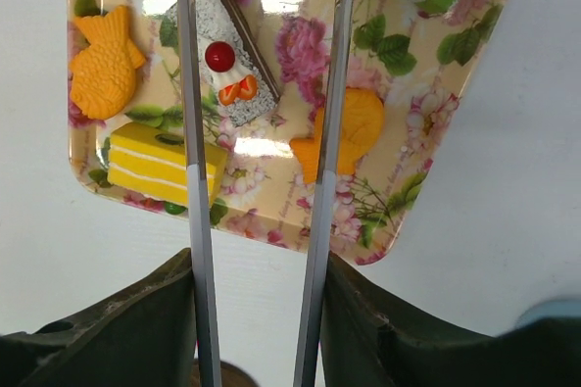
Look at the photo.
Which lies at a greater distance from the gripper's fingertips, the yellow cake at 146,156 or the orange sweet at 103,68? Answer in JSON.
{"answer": "orange sweet"}
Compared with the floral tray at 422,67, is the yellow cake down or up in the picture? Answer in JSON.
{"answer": "down"}
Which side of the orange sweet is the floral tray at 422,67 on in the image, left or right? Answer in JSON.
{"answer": "right"}
